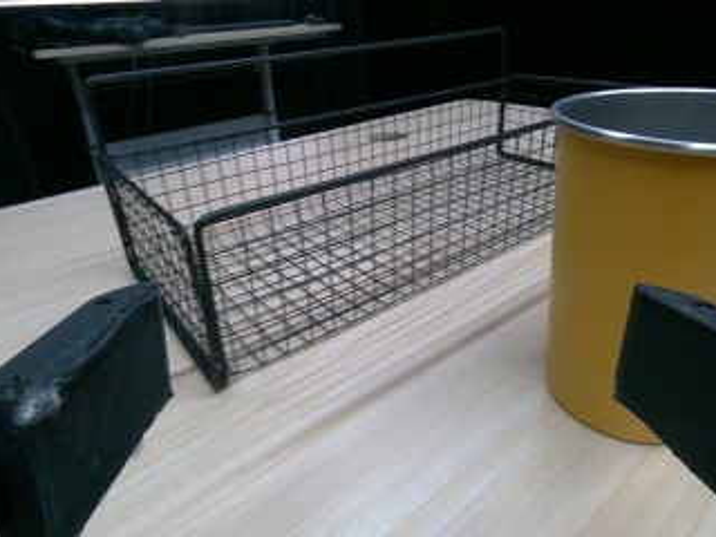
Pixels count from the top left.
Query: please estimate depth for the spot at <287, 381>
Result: 8.6 in
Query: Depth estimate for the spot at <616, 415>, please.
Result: 6.9 in
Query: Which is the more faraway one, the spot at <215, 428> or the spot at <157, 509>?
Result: The spot at <215, 428>
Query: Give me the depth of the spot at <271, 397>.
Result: 8.3 in
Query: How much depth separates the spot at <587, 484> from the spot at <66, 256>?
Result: 7.1 in
